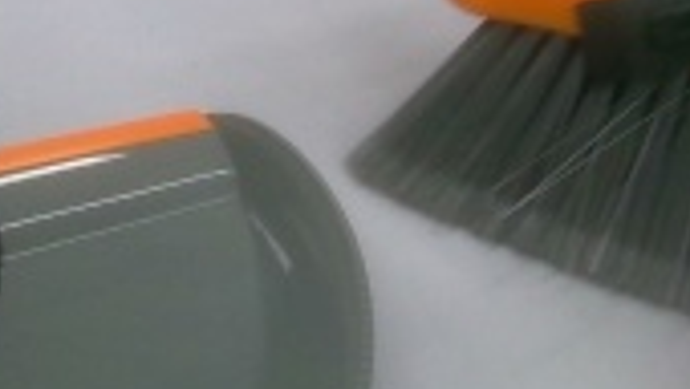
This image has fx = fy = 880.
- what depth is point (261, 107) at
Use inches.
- 11.2 inches
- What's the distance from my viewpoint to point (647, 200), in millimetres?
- 250 millimetres
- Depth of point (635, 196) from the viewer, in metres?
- 0.251 metres
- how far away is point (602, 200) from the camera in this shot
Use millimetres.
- 253 millimetres
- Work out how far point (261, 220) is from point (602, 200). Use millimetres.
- 95 millimetres
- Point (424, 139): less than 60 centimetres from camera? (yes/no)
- yes
